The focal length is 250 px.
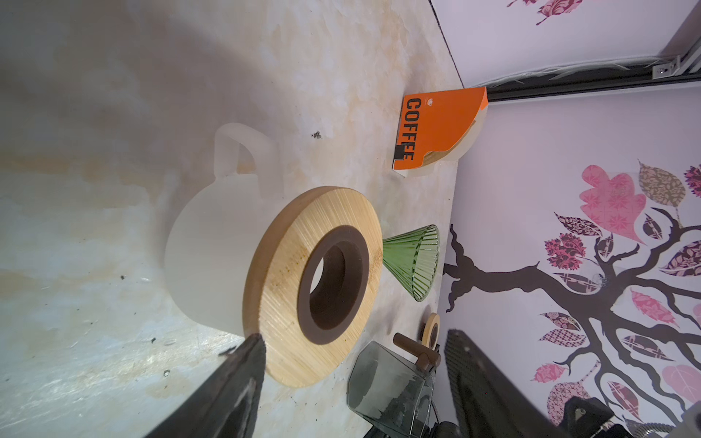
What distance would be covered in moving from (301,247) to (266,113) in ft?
0.43

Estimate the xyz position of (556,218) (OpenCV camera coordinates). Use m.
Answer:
(0.518, 0.025, 0.629)

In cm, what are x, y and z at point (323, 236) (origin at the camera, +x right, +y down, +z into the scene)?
(-1.5, 1.3, 12.1)

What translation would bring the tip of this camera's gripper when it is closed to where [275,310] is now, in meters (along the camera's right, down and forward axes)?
(-0.032, -0.011, 0.008)

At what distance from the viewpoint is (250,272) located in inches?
3.91

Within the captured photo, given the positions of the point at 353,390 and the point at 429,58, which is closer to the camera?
the point at 353,390

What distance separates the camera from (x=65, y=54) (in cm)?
11.1

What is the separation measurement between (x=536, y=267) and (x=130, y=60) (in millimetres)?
817

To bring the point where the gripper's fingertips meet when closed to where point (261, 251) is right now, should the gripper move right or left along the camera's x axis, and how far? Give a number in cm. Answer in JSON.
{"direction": "left", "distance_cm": 3.7}

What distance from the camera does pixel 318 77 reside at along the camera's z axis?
0.24 m

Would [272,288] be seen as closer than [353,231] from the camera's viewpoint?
Yes

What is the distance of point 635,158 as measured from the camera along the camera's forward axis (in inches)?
22.00

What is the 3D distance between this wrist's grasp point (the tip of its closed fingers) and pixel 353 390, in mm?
314

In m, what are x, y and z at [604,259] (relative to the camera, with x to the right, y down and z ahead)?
(0.586, 0.113, 0.572)

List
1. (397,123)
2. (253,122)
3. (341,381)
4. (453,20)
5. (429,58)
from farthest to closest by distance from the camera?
(453,20), (429,58), (397,123), (341,381), (253,122)

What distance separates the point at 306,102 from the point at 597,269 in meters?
0.75

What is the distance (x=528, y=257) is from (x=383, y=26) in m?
0.64

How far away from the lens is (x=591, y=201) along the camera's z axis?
1.950 feet

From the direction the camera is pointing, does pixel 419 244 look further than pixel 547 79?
No

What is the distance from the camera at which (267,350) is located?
0.10 metres

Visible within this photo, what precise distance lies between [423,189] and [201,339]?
0.43m

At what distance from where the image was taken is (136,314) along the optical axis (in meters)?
0.14

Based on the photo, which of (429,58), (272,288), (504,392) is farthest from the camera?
(429,58)

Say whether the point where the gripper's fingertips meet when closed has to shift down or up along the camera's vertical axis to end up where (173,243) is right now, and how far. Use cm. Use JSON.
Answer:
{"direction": "up", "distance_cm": 3.2}

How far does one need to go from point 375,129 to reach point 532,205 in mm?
567

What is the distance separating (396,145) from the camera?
38.0 centimetres

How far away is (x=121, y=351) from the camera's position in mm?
139
